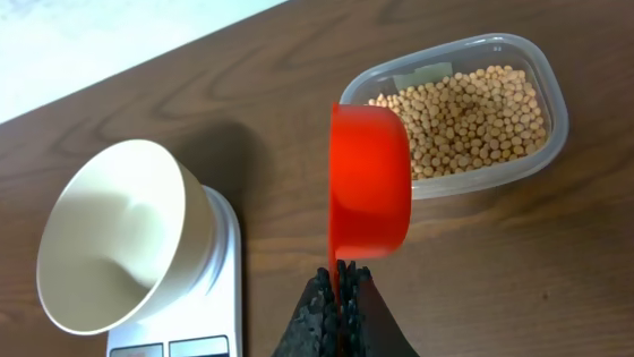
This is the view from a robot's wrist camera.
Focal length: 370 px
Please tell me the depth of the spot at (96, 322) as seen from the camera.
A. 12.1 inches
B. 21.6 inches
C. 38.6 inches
A. 12.1 inches
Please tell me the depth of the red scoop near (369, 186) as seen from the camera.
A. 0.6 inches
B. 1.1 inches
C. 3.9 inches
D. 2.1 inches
C. 3.9 inches
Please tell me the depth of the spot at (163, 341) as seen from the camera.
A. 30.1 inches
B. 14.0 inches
B. 14.0 inches
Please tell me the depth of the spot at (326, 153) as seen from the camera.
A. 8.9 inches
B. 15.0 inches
B. 15.0 inches
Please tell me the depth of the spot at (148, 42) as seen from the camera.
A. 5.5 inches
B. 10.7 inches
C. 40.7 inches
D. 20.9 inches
D. 20.9 inches
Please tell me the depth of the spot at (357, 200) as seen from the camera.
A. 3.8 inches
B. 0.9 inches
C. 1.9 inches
A. 3.8 inches
